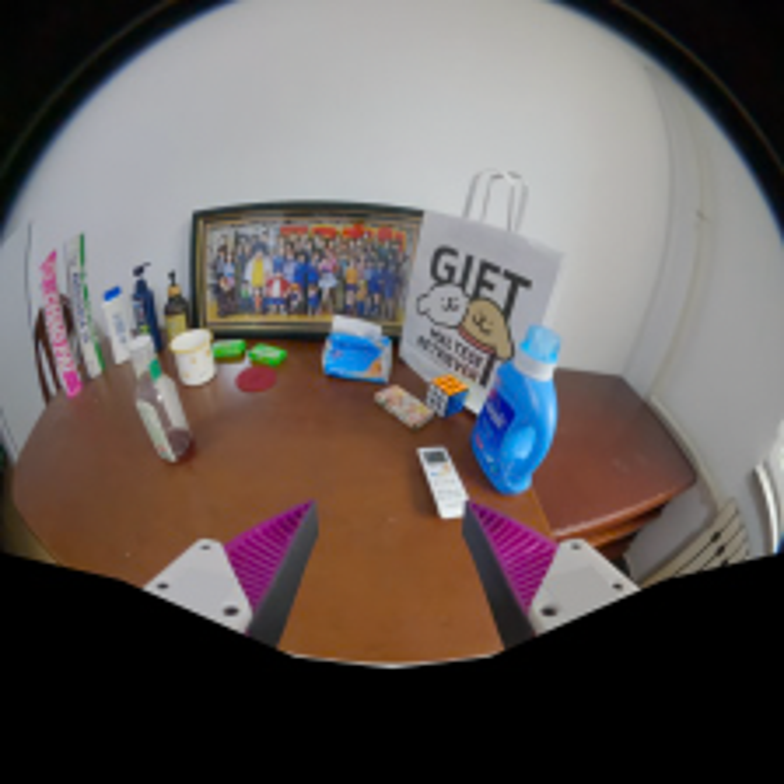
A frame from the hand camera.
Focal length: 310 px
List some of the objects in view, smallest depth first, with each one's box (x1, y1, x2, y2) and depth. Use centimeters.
1. clear glass bottle: [130, 332, 192, 462], 32.6 cm
2. blue detergent bottle: [472, 326, 560, 494], 39.3 cm
3. white remote control: [416, 448, 469, 518], 40.1 cm
4. white cup: [168, 329, 217, 385], 50.3 cm
5. white gift bag: [399, 168, 560, 413], 50.8 cm
6. rubik's cube: [427, 374, 469, 416], 54.2 cm
7. dark blue pump bottle: [133, 262, 161, 354], 54.3 cm
8. red round coaster: [234, 368, 276, 392], 58.2 cm
9. blue tissue pack: [322, 332, 392, 385], 61.6 cm
10. green packet: [248, 343, 287, 364], 62.7 cm
11. green packet: [214, 340, 245, 360], 63.8 cm
12. framed group photo: [192, 203, 424, 336], 64.6 cm

